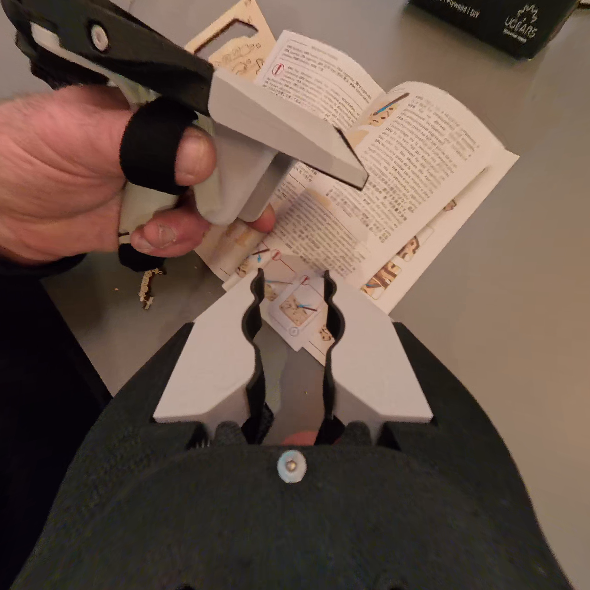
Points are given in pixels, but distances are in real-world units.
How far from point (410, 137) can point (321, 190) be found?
2.46 inches

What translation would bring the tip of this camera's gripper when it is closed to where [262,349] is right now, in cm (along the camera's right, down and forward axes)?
(-2.3, 5.2, 1.7)

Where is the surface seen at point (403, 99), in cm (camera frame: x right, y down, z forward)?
(6.9, -12.6, 15.9)

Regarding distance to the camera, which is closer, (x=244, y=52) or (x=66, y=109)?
(x=66, y=109)

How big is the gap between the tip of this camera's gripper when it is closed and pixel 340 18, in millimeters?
186

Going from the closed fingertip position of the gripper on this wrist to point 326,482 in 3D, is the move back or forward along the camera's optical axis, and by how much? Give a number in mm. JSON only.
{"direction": "back", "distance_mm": 105}

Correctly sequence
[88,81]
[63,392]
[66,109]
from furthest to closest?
[63,392] > [88,81] > [66,109]

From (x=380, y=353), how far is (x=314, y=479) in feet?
0.144

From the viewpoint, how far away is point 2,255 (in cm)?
14.4

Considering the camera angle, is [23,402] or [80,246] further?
[23,402]

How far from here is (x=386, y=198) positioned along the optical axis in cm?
15.7

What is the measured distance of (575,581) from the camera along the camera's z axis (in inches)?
4.67

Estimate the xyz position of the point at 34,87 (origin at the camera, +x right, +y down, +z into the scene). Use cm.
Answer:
(-26.8, -21.3, 25.4)

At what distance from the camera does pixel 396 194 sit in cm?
15.6

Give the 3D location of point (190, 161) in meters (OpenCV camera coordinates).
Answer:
(-0.043, -0.055, 0.102)

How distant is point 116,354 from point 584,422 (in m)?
0.299

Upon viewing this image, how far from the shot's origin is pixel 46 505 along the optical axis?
168 millimetres

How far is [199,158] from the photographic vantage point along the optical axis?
0.102 metres

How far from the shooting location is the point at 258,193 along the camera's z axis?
134mm

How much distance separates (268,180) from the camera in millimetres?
130

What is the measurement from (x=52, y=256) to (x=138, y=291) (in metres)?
0.057

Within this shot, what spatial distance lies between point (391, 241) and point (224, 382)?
0.130 meters

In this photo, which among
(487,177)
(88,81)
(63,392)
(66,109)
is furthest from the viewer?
(63,392)

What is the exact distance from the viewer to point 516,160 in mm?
140

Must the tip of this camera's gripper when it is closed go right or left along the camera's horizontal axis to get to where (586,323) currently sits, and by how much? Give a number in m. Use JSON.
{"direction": "right", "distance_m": 0.148}

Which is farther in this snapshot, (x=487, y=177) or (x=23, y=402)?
(x=23, y=402)
